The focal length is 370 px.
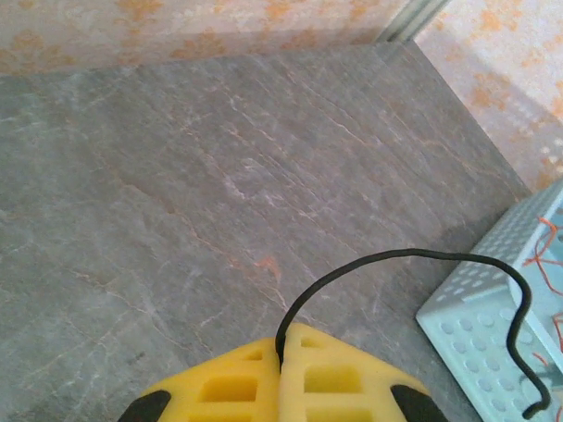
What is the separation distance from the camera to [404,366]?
253mm

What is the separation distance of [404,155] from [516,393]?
227 mm

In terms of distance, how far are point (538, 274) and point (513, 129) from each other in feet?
0.67

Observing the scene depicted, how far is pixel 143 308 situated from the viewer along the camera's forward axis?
0.19 metres

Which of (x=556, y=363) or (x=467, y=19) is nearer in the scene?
(x=556, y=363)

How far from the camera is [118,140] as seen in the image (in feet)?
0.73

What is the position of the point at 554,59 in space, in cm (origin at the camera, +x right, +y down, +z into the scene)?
(32.7, -18.2, 43.8)

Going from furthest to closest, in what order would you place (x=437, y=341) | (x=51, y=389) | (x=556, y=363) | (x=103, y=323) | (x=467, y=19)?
(x=467, y=19)
(x=437, y=341)
(x=556, y=363)
(x=103, y=323)
(x=51, y=389)

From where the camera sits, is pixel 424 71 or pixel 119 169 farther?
pixel 424 71

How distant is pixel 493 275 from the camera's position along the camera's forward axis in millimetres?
236

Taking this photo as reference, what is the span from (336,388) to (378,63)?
0.44 meters

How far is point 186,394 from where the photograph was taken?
0.06 m

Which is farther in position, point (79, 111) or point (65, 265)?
point (79, 111)

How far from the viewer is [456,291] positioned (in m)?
0.26

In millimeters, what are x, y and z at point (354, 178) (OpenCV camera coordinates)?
(64, -29, 321)

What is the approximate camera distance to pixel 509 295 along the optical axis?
0.21 m

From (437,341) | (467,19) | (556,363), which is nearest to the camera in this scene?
(556,363)

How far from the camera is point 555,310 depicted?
38.2cm

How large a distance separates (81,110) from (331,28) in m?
0.33

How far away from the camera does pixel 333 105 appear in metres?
0.35

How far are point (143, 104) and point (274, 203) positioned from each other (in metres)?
0.11

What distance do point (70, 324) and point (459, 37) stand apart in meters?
0.56

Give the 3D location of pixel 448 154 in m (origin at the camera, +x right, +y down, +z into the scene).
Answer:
(0.196, -0.067, 0.428)
